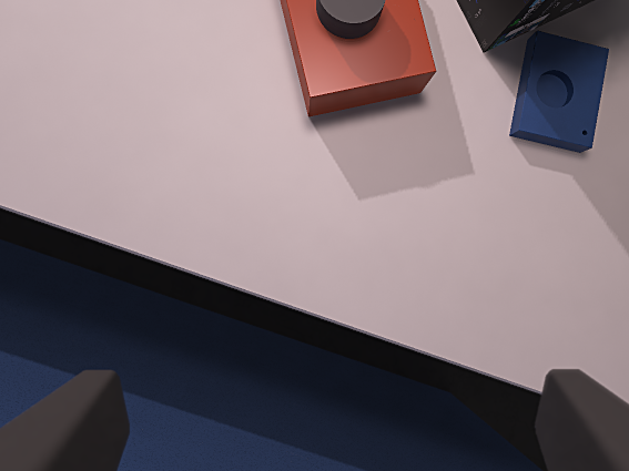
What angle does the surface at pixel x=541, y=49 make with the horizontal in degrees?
0
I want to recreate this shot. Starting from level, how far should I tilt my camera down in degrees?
87
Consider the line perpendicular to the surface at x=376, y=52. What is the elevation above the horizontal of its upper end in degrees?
90
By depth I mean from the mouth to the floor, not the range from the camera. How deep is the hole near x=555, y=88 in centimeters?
1
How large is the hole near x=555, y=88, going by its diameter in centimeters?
3
